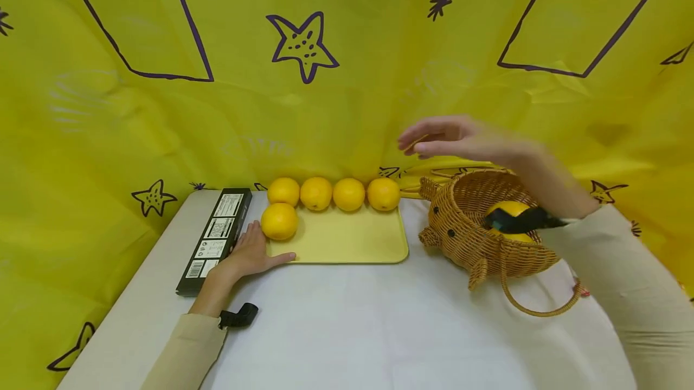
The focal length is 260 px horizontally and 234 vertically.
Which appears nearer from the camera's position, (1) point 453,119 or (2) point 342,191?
(1) point 453,119

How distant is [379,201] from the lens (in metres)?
0.583

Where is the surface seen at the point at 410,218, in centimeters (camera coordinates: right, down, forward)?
(15.7, 5.9, 59.5)

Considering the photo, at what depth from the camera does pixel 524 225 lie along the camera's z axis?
31.7 centimetres

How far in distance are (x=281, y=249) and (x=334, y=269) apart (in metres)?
0.123

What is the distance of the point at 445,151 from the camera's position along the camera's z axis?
30.1cm

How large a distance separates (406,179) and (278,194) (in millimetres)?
319

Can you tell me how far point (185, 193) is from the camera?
2.205ft

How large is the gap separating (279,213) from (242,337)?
0.245 meters

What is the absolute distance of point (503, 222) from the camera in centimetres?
32.4

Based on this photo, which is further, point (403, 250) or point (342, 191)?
point (342, 191)

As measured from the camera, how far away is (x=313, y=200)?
58.6cm

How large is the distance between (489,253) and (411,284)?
0.506ft

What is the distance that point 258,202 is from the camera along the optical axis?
0.651 metres

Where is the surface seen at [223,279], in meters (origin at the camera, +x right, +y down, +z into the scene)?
(-0.193, 0.150, 0.414)

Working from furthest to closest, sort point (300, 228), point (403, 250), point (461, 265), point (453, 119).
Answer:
point (300, 228) > point (403, 250) > point (461, 265) > point (453, 119)

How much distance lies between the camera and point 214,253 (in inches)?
19.49

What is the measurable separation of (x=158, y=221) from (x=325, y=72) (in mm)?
530

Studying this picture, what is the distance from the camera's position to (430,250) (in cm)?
52.9

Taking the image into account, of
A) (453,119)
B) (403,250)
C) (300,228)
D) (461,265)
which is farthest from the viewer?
(300,228)

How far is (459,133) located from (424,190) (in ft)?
0.935

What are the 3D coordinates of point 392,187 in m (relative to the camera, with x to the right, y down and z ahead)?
(0.116, -0.022, 0.599)

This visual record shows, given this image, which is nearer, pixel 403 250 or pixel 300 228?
pixel 403 250
